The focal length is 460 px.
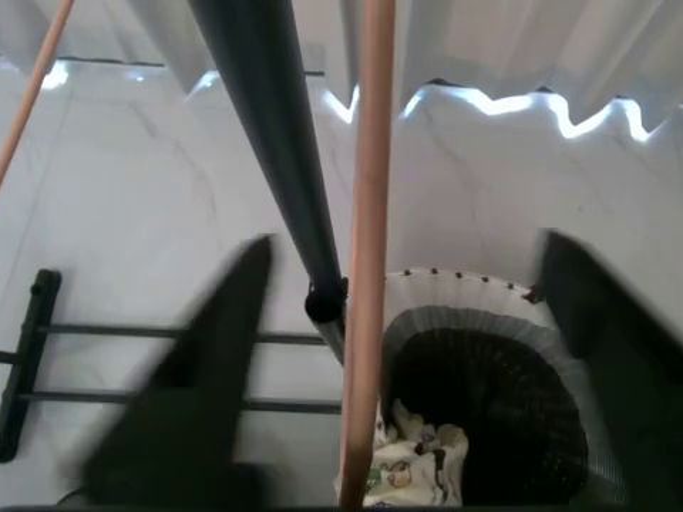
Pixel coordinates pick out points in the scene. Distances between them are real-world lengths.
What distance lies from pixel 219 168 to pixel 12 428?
717mm

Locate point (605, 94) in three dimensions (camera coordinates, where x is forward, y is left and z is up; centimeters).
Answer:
(107.5, -64.5, 39.5)

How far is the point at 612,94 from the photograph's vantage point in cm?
107.7

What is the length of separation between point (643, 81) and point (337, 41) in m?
0.75

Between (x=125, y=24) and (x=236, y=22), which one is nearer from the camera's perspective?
(x=236, y=22)

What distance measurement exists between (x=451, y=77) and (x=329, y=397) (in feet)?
2.77

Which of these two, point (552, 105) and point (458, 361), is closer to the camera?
point (458, 361)

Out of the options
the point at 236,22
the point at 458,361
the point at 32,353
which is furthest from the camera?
the point at 32,353

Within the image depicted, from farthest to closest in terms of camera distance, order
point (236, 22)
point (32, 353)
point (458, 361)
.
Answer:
point (32, 353) > point (458, 361) > point (236, 22)

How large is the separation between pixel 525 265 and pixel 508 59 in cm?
48.7

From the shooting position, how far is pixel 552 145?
3.808 feet

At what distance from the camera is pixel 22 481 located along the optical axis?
0.98 metres

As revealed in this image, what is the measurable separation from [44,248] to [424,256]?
2.988 feet

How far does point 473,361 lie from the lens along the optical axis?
892mm

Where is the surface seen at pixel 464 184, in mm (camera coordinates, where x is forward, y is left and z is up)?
(1144, -312, 180)

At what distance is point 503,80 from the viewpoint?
3.679 feet

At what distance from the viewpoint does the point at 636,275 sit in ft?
3.44

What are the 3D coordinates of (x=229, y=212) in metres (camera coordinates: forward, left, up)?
(1.146, 0.270, 0.105)

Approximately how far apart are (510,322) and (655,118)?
790mm

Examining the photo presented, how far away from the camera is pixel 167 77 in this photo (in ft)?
4.15

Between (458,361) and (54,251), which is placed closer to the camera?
(458,361)

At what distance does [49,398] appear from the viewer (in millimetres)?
1016

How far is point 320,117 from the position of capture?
1209 millimetres
